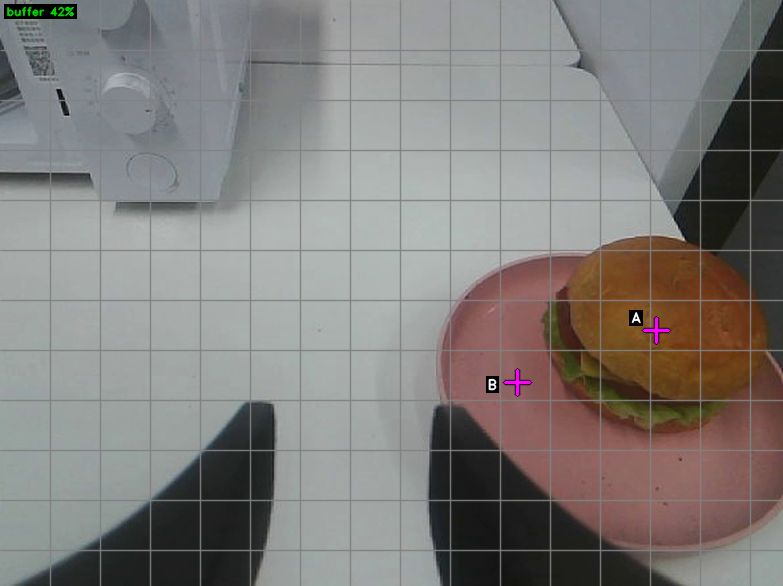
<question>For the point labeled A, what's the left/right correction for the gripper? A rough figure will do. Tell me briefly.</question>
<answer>Roughly 15 centimetres to the right.</answer>
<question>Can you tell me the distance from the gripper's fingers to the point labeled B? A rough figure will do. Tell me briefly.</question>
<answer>30 centimetres.</answer>
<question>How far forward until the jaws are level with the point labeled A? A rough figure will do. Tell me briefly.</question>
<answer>Roughly 20 centimetres.</answer>
